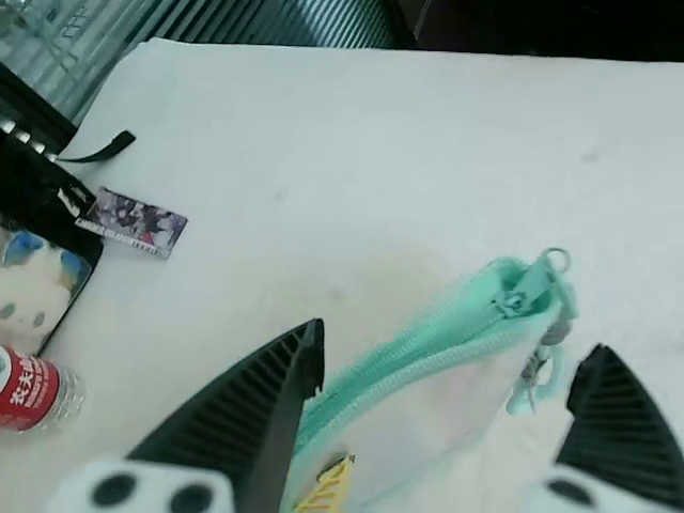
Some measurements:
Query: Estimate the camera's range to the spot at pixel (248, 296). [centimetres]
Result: ~45 cm.
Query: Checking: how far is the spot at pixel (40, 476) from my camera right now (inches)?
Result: ~17 in.
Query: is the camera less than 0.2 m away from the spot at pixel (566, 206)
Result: No.
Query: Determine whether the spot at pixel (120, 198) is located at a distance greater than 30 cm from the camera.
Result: Yes.
